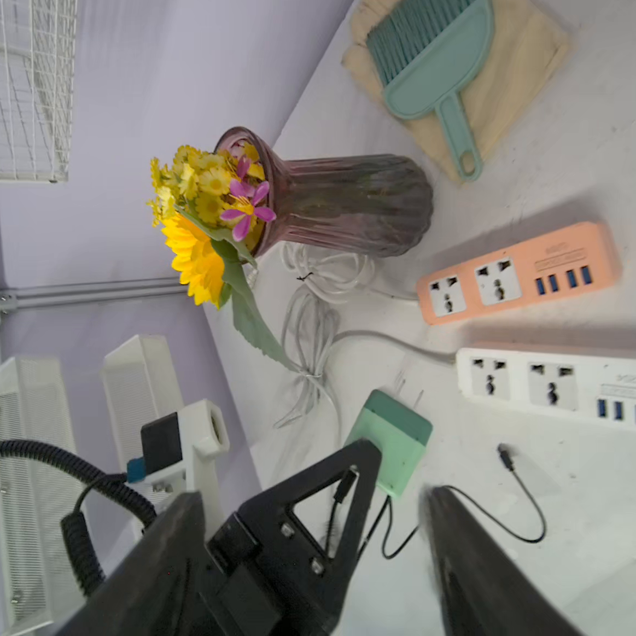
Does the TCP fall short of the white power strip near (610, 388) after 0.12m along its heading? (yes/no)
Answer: Yes
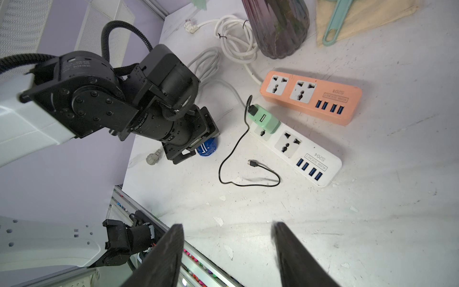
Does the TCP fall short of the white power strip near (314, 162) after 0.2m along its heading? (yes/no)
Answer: No
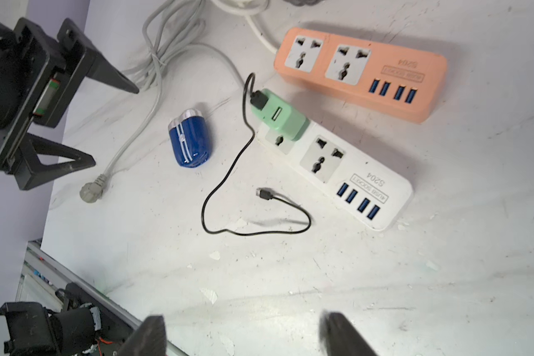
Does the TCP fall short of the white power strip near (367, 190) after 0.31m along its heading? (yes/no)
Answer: No
